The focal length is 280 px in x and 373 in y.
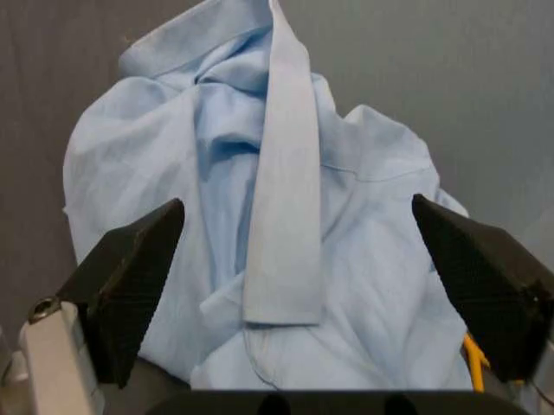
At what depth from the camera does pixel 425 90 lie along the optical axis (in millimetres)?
493

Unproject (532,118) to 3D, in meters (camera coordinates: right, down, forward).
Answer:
(0.406, -0.107, 0.437)

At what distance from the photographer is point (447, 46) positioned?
0.456 metres

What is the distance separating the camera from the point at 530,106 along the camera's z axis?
1.422 feet

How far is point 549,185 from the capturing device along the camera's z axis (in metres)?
0.451

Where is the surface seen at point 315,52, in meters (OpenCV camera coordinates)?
(0.082, -0.235, 0.558)

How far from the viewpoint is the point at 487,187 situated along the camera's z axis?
49.7 centimetres

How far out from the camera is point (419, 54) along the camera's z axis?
478 mm

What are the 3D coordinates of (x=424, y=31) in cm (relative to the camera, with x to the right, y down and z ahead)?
(25.0, -22.3, 46.4)

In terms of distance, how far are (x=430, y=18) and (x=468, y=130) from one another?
0.158m

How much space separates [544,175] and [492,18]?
8.23 inches

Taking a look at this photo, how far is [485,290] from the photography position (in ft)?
0.272

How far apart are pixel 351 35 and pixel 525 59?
26.6cm

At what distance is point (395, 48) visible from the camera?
492mm

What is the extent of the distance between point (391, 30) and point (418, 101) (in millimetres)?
105

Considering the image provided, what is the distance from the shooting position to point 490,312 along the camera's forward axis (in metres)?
0.082

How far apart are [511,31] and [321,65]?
0.979ft

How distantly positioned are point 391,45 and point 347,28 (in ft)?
0.272
